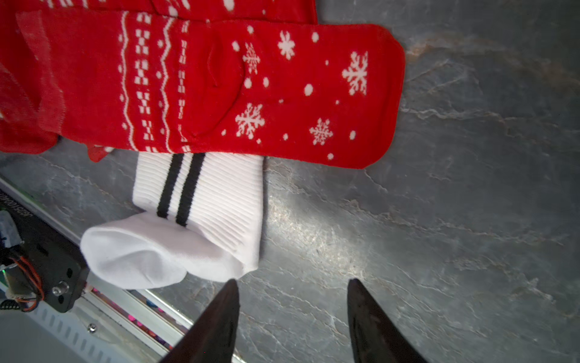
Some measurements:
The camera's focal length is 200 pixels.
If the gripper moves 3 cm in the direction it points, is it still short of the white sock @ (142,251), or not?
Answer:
Yes.
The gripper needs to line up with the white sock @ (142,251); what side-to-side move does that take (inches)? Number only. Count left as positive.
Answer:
+4.8
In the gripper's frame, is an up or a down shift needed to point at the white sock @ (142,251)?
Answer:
down
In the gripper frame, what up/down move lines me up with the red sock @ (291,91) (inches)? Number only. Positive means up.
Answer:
+2.9
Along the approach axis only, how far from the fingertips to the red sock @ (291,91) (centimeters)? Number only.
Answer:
8.1
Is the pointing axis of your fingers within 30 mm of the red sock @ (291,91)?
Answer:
No.
